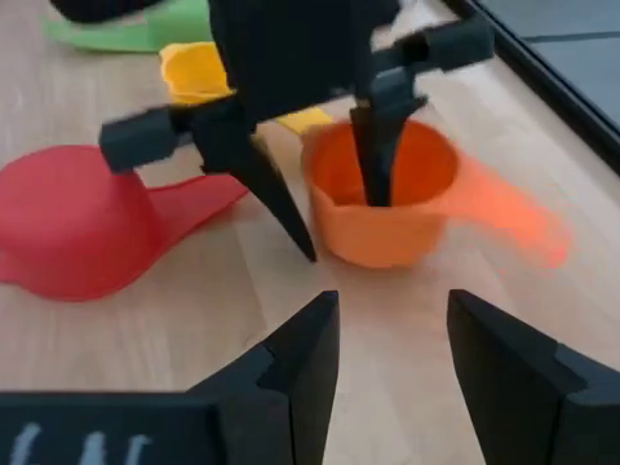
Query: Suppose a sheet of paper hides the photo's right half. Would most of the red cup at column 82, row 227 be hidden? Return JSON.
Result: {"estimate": "no"}
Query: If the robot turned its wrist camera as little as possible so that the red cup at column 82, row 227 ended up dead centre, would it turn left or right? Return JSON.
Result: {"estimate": "left"}
